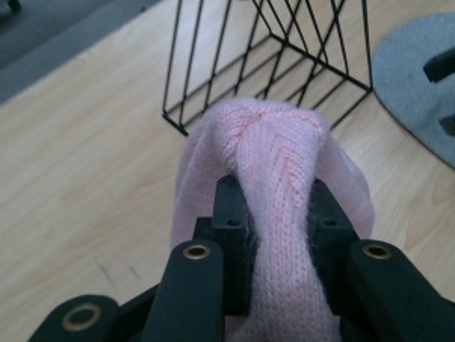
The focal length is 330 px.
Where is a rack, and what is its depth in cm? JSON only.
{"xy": [254, 64], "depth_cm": 41.8}
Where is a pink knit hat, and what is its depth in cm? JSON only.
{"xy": [263, 141], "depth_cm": 9.8}
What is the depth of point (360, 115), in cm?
36.8
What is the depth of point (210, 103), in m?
0.392
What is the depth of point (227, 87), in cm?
40.3
